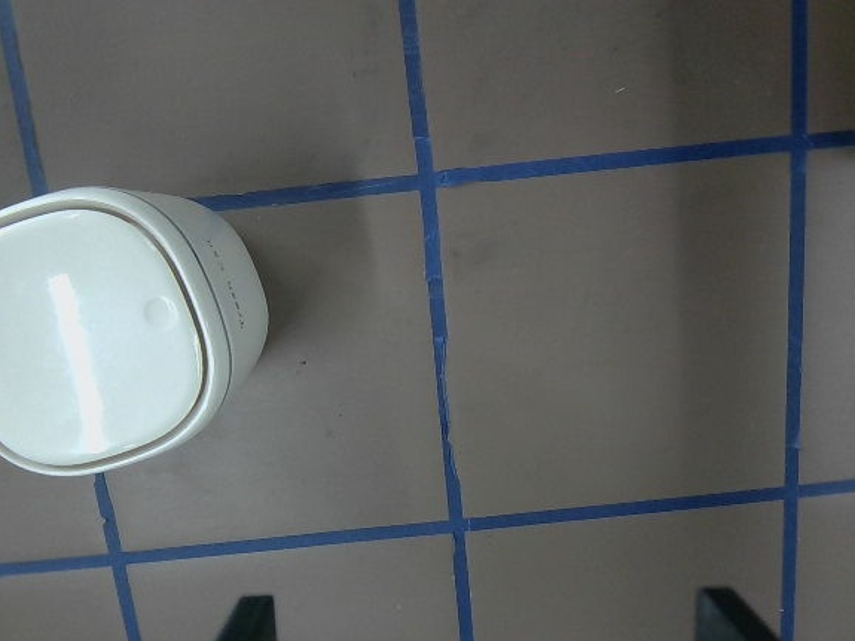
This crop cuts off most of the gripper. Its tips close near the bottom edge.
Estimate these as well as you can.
Input: Before grasping the round dimple, does the gripper need to go left?
A. No
B. Yes
Output: B.
Input: If the end effector travels 13 in straight along where it's pointed, does it stop short of the round dimple?
A. Yes
B. No
Output: B.
Input: Determine, in the wrist camera frame, whether the TCP must shift up or down to point straight at the round dimple.
A. down
B. up
Output: B.
